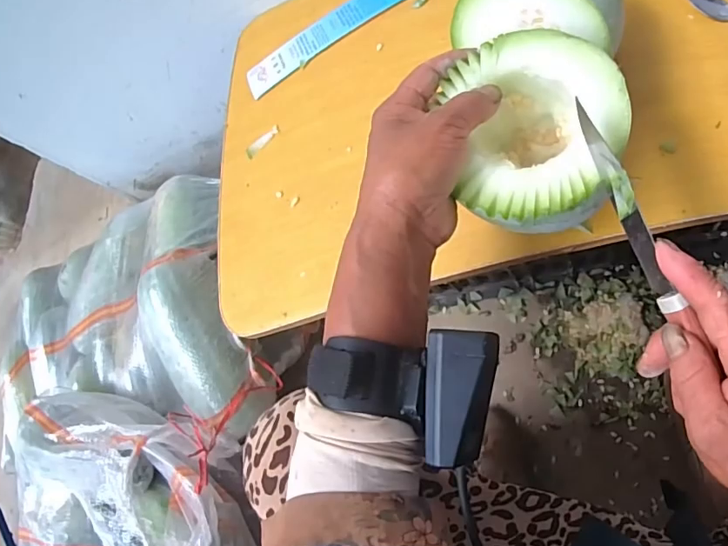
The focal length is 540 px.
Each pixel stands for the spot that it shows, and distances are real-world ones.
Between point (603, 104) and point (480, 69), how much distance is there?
80mm

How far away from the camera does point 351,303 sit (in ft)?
0.89

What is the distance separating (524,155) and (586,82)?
0.08 metres

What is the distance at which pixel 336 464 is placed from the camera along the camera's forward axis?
0.25 metres

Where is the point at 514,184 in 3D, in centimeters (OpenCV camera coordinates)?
(8.0, -4.9, 28.5)

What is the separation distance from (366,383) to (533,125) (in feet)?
0.70

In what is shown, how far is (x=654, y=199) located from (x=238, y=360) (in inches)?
18.61

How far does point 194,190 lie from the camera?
2.253ft

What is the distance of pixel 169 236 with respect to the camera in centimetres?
68.2

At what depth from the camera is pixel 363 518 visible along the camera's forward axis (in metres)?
0.24

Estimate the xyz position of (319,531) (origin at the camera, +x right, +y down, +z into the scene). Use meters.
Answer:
(-0.028, 0.119, 0.236)

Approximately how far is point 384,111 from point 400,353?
14.3 cm

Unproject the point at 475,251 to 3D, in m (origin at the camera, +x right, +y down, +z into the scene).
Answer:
(0.083, -0.016, 0.393)

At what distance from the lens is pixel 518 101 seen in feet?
1.09

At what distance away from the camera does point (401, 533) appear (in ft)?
0.79

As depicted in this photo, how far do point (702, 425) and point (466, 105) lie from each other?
0.21 meters

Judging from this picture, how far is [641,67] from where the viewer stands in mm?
386

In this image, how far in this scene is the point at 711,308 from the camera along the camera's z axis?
207 mm
